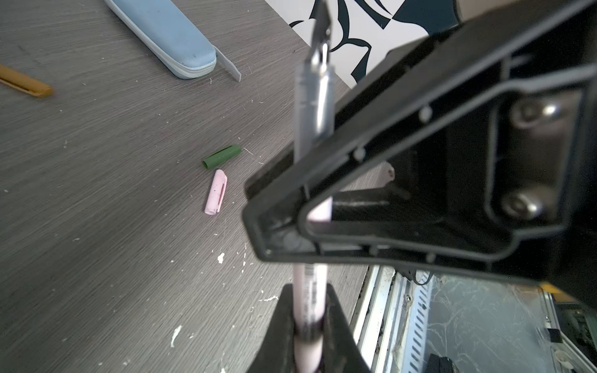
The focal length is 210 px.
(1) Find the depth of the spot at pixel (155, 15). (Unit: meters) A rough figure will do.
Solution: 0.31
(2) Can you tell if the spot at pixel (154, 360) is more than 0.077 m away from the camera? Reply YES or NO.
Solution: YES.
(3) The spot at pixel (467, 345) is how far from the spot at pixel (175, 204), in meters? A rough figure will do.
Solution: 0.53
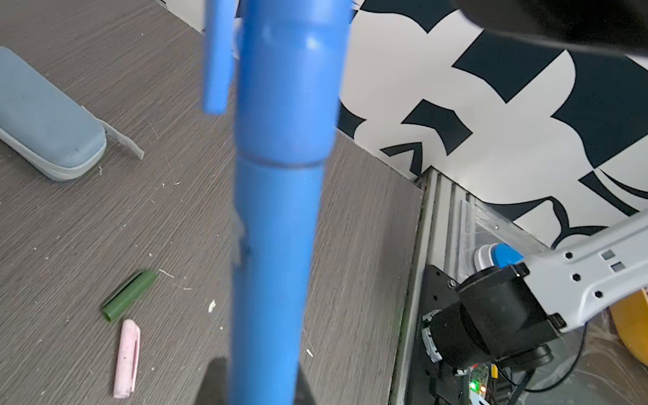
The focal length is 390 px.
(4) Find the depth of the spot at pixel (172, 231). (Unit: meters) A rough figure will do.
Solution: 0.41
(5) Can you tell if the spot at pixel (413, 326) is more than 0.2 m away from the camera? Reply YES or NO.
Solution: YES.
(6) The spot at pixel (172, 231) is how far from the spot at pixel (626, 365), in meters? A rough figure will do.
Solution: 0.71
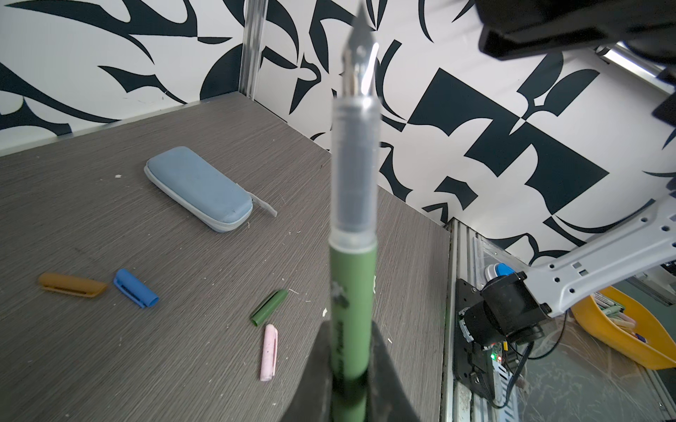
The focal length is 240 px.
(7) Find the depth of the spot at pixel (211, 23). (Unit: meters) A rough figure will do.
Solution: 0.54
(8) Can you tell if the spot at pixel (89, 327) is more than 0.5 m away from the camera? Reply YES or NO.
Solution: NO.
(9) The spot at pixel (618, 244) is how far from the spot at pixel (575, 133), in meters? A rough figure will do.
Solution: 0.31
